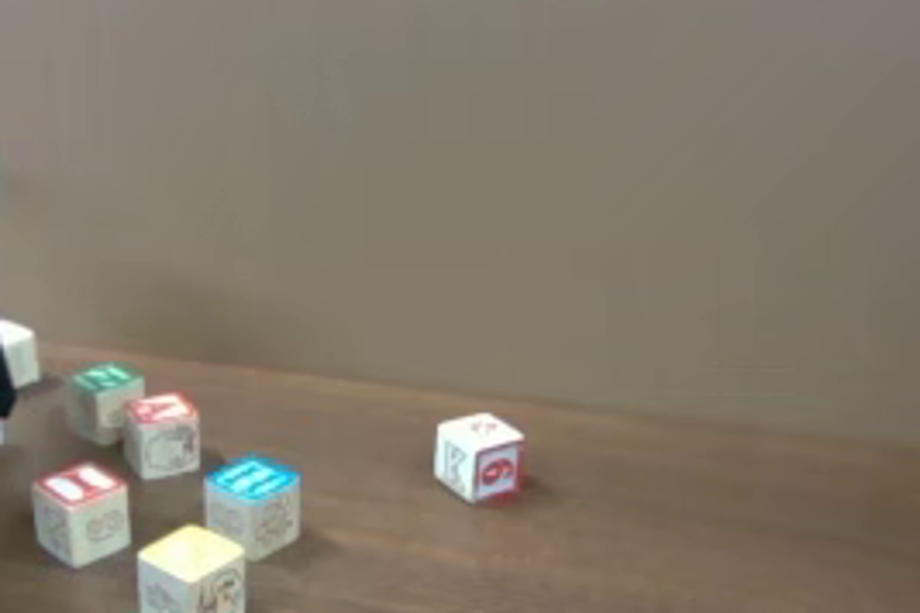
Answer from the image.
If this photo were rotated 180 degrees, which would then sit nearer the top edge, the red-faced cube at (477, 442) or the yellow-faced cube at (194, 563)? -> The yellow-faced cube.
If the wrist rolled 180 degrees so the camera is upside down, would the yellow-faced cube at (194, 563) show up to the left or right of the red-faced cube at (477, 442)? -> Right.
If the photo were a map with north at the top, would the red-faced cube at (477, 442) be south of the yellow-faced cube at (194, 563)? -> No.
